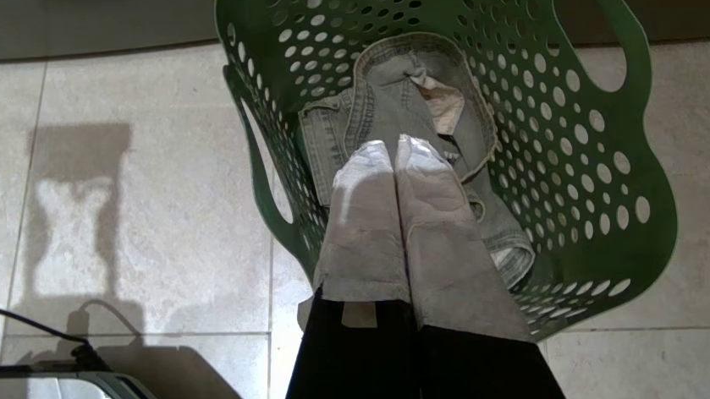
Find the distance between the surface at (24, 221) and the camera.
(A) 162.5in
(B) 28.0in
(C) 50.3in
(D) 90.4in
B
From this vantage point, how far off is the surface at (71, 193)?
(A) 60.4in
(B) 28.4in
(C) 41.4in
B
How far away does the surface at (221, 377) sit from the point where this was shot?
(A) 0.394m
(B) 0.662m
B
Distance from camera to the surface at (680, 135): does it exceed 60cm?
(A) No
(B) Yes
B
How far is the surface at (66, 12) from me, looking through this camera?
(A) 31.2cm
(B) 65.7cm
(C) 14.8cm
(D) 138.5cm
B
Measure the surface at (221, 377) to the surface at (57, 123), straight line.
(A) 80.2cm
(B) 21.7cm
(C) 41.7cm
C
